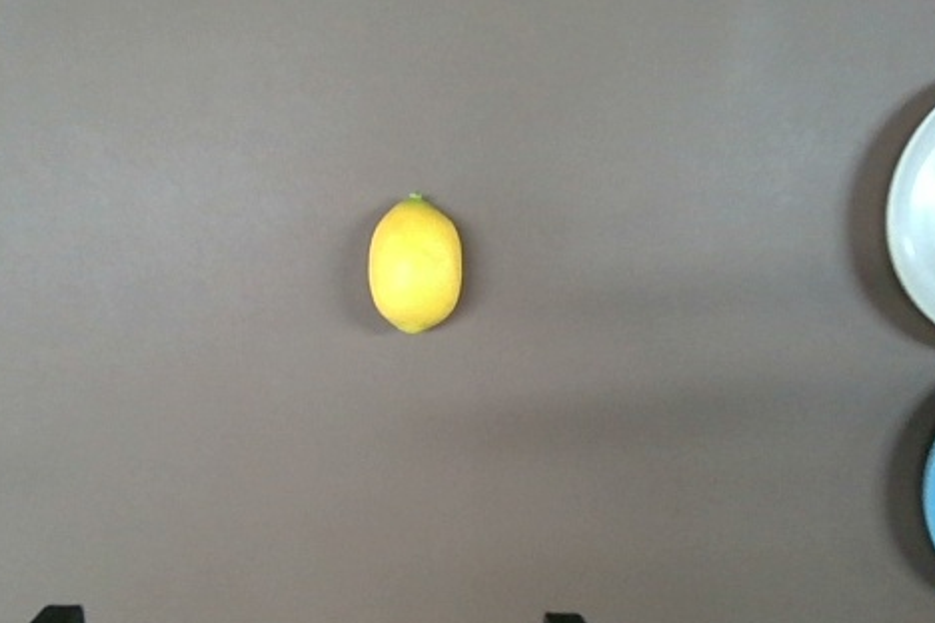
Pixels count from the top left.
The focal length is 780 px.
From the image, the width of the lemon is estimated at 2.3 inches.
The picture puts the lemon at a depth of 19.3 inches.
